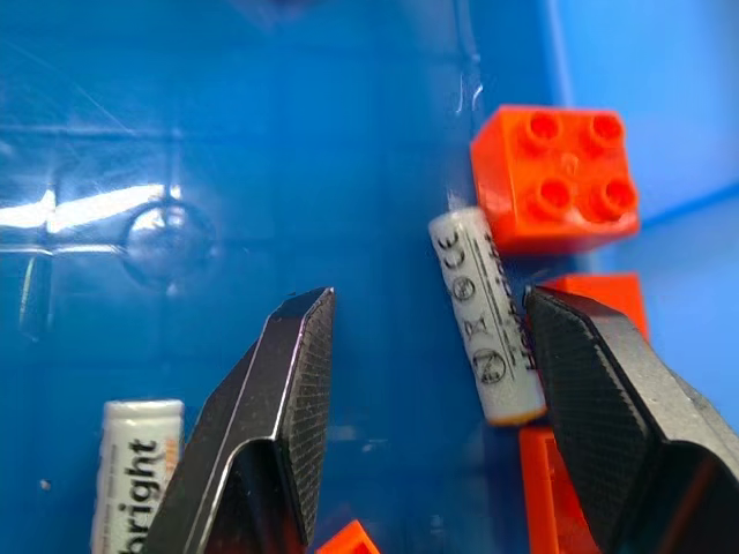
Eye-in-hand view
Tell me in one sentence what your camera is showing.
My gripper's two dark jaws are over a blue surface with white batteries and orange toy bricks on it.
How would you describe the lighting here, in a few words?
Bright, with glare on the left
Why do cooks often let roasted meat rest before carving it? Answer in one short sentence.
Resting helps the meat hold on to its juices when it is cut.
I want to know how far pixel <423, 285> is from the camera. Measure in inches. Tell me briefly.
Roughly 4.5 inches.
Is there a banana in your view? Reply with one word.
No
How far does the camera sit from the square orange brick seen at <553, 177>, in inches? Tell me briefly.
Maybe 3.9 inches.
